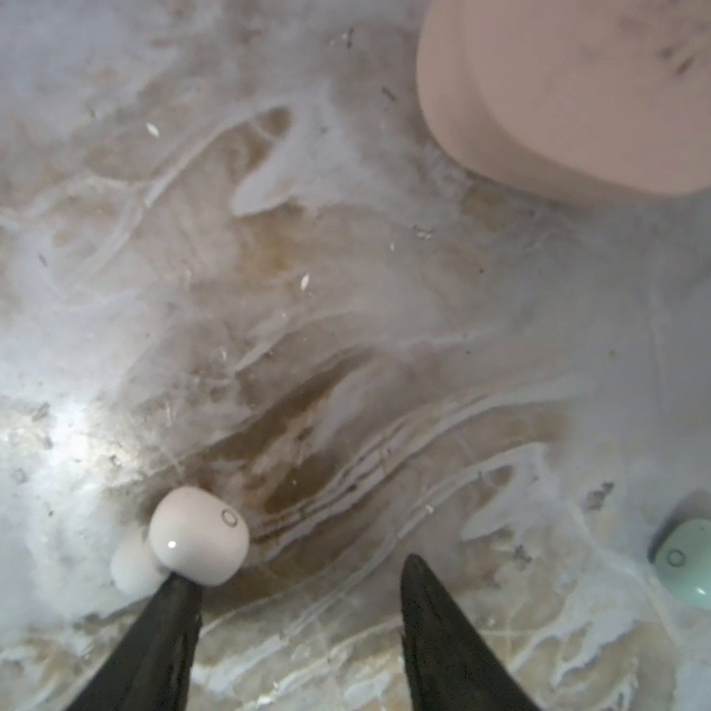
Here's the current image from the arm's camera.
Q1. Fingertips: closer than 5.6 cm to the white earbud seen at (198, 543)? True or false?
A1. true

